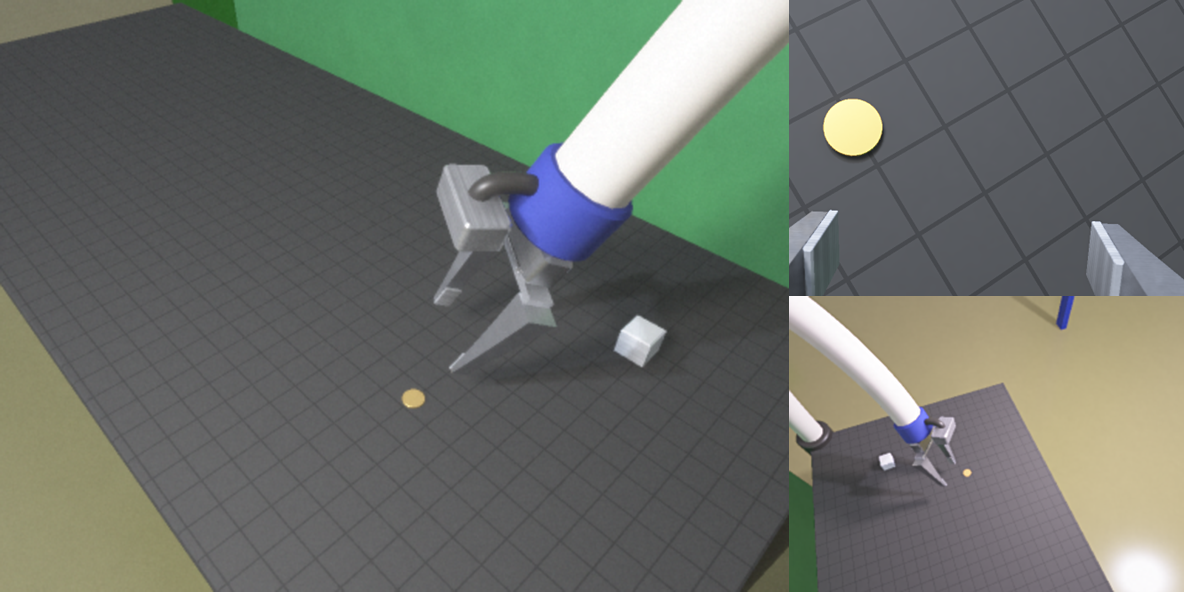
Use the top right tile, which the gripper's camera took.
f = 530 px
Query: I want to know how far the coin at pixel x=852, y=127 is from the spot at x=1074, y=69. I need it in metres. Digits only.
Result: 0.08
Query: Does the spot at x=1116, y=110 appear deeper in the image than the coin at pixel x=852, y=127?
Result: yes
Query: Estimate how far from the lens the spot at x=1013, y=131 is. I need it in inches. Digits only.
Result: 7
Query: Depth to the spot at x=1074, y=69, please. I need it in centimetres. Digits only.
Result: 19
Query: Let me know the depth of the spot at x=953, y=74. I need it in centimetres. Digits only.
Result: 18
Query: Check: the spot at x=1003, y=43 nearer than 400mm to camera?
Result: yes
